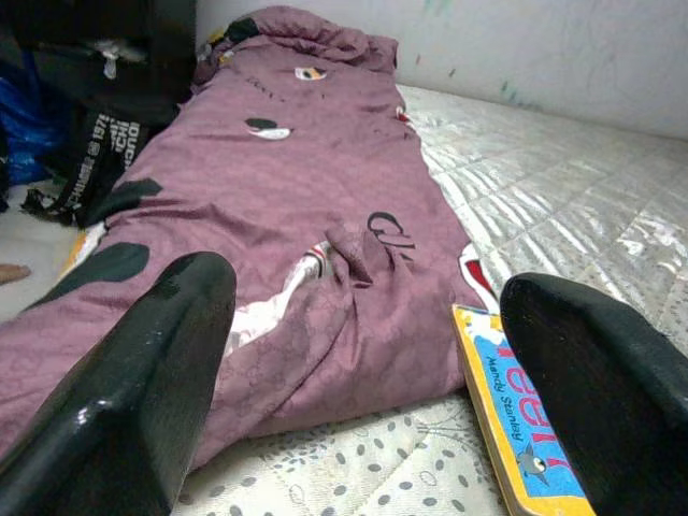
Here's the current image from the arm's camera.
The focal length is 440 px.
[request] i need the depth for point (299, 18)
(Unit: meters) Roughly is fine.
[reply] 1.26
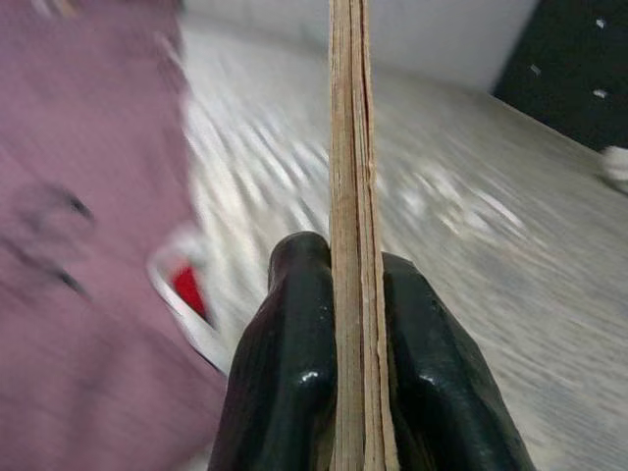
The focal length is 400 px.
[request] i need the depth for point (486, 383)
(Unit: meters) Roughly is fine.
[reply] 0.06
